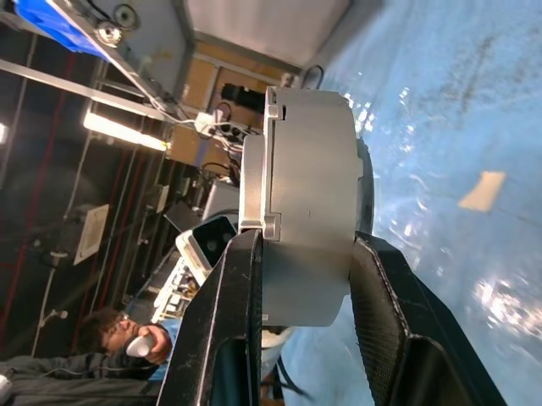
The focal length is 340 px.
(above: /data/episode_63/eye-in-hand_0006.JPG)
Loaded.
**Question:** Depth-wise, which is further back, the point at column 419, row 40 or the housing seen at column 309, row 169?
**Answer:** The point at column 419, row 40

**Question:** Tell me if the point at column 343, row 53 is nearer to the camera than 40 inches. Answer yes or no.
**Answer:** Yes

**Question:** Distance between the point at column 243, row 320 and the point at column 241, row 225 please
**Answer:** Roughly 1.7 inches

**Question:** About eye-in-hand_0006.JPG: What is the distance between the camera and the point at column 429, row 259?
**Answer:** Roughly 8.1 inches

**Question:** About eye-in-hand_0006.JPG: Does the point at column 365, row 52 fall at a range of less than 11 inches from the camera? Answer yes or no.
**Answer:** No

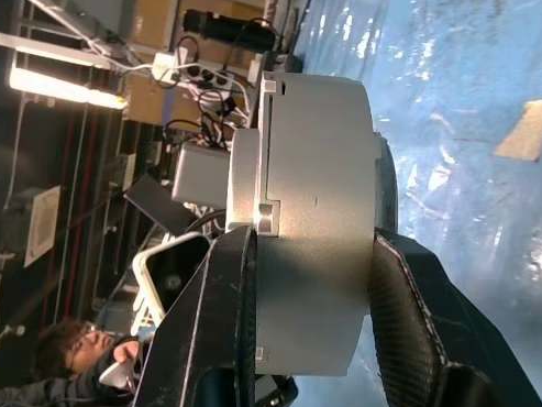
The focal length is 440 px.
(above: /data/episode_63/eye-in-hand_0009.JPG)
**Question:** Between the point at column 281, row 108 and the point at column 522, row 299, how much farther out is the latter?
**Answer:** Roughly 1.7 inches

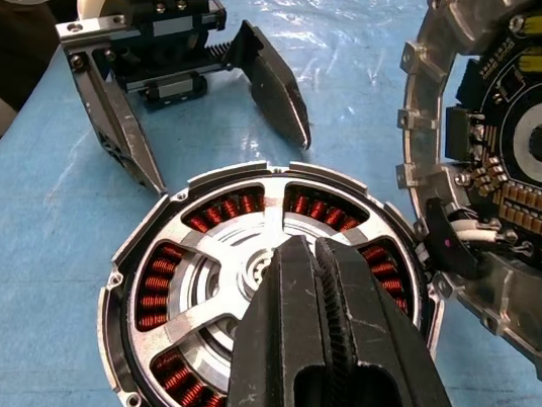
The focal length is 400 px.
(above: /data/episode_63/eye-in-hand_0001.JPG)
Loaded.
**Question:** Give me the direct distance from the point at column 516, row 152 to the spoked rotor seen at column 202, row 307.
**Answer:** Roughly 3.6 inches

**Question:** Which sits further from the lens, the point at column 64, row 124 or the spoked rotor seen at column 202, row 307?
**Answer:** The point at column 64, row 124

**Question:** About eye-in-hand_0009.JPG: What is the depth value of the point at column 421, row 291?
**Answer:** Roughly 2.8 inches

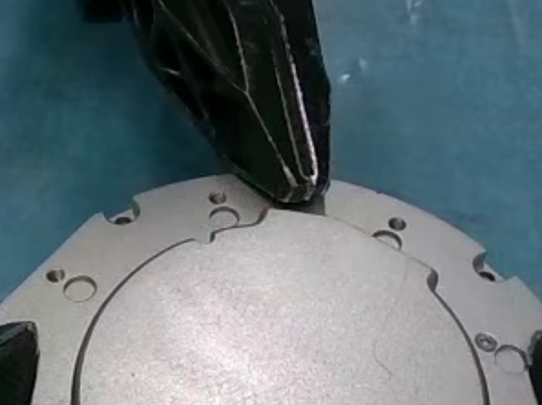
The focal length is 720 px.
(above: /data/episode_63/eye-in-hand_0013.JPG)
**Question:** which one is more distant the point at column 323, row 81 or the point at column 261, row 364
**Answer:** The point at column 323, row 81

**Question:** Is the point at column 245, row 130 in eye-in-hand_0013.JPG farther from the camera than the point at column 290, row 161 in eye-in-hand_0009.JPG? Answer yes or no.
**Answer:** Yes

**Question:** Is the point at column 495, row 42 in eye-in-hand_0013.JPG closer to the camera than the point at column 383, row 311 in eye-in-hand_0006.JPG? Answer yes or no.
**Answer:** No

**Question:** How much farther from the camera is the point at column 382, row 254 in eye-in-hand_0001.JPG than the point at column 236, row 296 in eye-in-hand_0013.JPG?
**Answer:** 1.0 inches

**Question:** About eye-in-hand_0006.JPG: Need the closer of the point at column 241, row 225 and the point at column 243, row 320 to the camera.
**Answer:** The point at column 243, row 320

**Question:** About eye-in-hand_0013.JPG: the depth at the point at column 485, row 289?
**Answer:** Roughly 4.4 inches

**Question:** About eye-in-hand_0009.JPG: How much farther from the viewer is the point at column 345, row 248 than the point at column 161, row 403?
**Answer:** Roughly 1.4 inches

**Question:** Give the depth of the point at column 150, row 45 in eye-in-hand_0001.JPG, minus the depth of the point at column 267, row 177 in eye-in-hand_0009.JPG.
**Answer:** 3.3 inches

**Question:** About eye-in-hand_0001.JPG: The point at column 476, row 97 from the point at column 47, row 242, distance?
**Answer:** Roughly 6.1 inches

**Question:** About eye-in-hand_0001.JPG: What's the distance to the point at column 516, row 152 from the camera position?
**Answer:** Roughly 3.7 inches

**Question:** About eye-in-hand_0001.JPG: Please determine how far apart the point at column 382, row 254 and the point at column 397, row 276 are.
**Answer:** Roughly 0.3 inches

